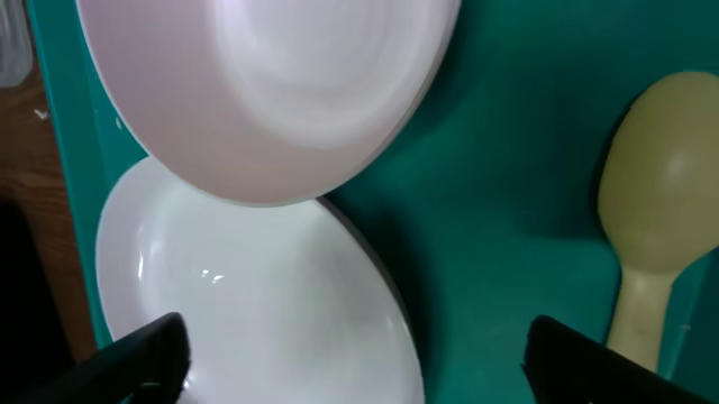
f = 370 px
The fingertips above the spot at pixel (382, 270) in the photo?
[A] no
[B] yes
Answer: [A]
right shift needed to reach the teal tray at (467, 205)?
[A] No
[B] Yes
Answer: [B]
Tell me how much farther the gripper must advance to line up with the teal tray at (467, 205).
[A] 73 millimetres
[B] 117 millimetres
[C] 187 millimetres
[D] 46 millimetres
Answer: [D]
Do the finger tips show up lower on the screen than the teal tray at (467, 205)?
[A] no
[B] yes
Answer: [B]
